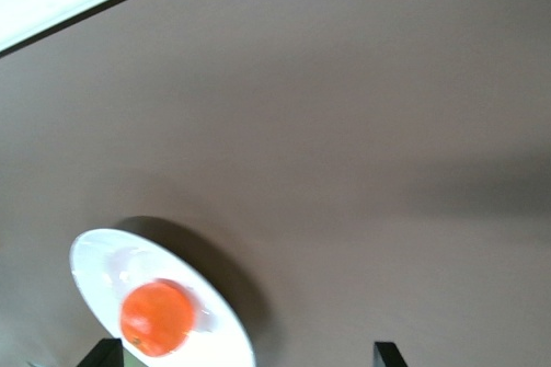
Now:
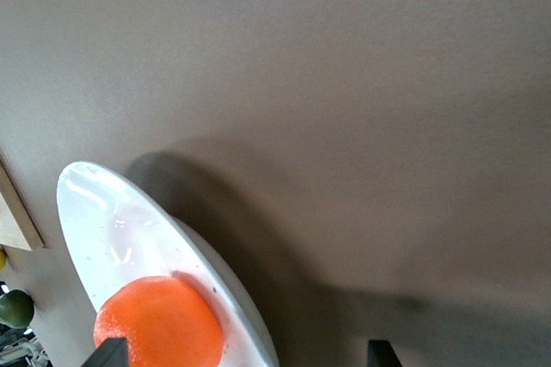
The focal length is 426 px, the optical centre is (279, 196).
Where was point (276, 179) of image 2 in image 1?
[237, 241]
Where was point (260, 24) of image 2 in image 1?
[233, 183]
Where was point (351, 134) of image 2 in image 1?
[275, 230]
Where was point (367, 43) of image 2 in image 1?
[282, 203]
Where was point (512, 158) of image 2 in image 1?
[333, 247]
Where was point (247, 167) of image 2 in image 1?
[220, 234]
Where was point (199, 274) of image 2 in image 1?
[183, 282]
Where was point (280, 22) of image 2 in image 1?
[244, 186]
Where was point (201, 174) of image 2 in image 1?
[188, 232]
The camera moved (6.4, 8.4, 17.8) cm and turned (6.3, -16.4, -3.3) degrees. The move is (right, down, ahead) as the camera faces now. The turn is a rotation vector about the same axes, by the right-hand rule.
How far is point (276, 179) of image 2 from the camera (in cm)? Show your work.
Same point in image 1: (237, 241)
Lens distortion: small
With the camera's turn undone = (237, 241) rotated by (-6.3, 16.4, 3.3) degrees = (356, 291)
Disparity in y = 291 - 179 = 112 px
Pixels from centre = 291 - 196 = 95 px
Depth = (focal length · move down - pixels from centre · move ahead) / disparity = (426 · 8.4 - 95 · 17.8) / 112 = (3578.4 - 1691) / 112 = 1887.4 / 112 = 16.9 cm
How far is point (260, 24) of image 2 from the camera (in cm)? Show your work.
Same point in image 1: (233, 183)
Lens distortion: small
With the camera's turn undone = (233, 183) rotated by (-6.3, 16.4, 3.3) degrees = (355, 231)
Disparity in y = 231 - 24 = 207 px
Pixels from centre = 231 - 196 = 35 px
Depth = (focal length · move down - pixels from centre · move ahead) / disparity = (426 · 8.4 - 35 · 17.8) / 207 = (3578.4 - 623) / 207 = 2955.4 / 207 = 14.3 cm
